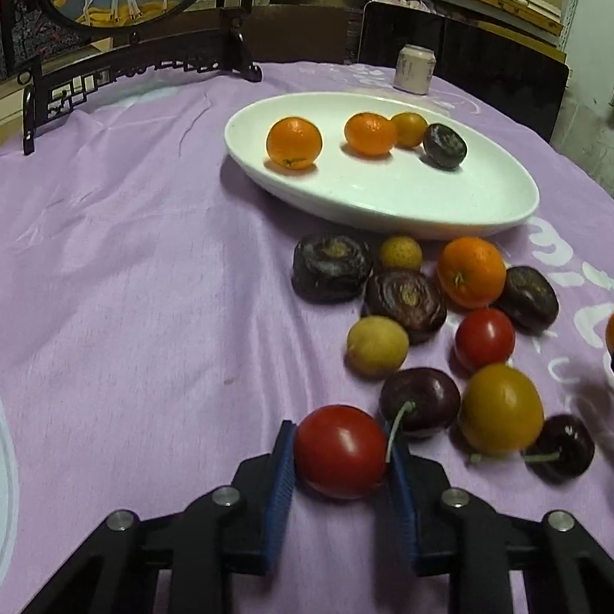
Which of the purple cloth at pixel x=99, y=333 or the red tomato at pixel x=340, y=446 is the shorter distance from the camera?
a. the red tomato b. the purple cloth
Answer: a. the red tomato
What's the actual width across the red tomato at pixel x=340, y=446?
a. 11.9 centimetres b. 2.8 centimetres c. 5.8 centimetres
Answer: b. 2.8 centimetres
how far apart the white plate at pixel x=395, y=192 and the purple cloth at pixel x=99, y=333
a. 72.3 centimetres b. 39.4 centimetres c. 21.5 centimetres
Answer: c. 21.5 centimetres
